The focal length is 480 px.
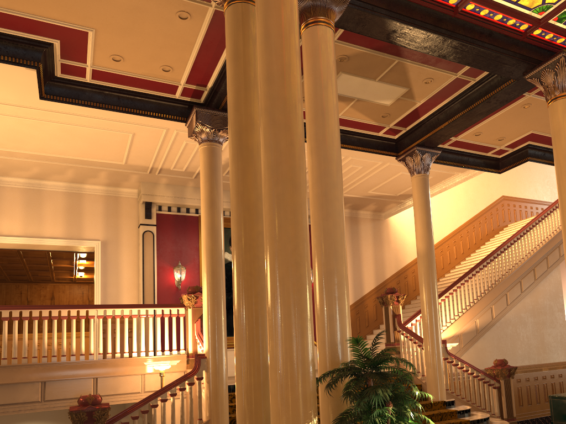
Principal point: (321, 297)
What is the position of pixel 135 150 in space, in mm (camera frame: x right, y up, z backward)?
(-3834, 2996, -9813)

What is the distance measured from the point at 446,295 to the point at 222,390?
20.0 ft

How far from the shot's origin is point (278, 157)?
11.9 feet

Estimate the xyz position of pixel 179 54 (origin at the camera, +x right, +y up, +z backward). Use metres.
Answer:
(-2.00, 3.37, -6.64)

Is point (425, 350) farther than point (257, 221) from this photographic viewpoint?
Yes

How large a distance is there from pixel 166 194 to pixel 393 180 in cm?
572

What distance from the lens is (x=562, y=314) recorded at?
517 inches

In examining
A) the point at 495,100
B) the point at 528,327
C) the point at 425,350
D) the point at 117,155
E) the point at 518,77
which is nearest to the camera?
the point at 518,77

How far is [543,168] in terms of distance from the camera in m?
19.5

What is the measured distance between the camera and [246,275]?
426 cm

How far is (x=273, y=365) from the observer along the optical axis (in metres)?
3.49

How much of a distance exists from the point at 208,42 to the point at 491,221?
13717 millimetres

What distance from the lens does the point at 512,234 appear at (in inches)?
643

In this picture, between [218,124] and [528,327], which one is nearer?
[218,124]

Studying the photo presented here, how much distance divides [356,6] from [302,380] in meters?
4.50

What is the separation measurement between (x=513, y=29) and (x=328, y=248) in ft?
14.6

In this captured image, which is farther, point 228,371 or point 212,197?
point 228,371

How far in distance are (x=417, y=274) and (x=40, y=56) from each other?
39.3 feet

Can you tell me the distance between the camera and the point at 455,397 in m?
9.33

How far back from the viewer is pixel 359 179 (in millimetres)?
12280

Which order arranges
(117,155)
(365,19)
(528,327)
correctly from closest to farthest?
(365,19)
(117,155)
(528,327)

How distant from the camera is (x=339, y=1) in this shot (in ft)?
16.5

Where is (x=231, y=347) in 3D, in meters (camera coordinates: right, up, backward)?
(-2.27, -1.29, -12.35)
